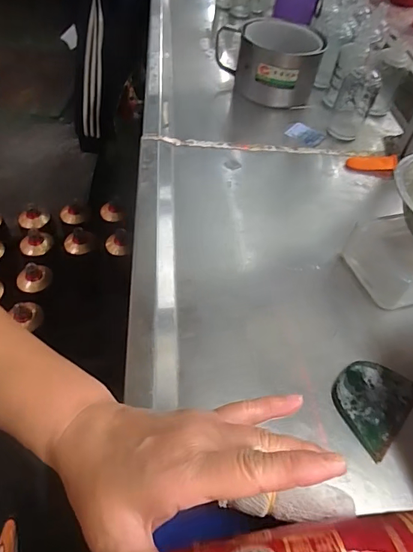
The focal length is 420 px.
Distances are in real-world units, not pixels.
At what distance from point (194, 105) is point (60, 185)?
2.758 feet

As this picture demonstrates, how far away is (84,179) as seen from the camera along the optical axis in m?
1.431

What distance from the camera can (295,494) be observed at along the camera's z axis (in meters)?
0.222

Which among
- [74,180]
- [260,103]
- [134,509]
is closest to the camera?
[134,509]

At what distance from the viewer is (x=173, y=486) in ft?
0.683

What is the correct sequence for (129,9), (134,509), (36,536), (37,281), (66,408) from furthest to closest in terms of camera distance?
(129,9)
(37,281)
(36,536)
(66,408)
(134,509)

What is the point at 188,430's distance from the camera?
23.3cm

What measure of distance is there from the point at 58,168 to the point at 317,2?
0.988 metres

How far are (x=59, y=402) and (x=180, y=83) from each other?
0.697 meters

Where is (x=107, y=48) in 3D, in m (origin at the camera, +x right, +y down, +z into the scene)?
(-0.266, -0.608, 1.079)

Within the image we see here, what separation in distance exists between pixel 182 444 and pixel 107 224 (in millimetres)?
875

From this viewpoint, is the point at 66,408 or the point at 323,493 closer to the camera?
the point at 323,493

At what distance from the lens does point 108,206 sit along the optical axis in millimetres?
1058

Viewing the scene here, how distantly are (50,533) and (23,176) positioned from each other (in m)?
1.250

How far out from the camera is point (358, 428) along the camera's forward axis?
0.343 m

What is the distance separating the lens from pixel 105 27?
102.8 centimetres

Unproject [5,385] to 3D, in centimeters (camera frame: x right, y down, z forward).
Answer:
(-12.9, 7.0, 27.1)

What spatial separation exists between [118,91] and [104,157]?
0.273 metres

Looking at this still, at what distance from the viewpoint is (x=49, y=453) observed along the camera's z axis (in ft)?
0.823

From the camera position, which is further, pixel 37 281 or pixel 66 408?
pixel 37 281

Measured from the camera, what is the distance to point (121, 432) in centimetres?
24.3

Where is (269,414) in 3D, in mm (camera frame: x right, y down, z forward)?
(40, 88, 272)

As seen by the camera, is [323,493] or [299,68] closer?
[323,493]
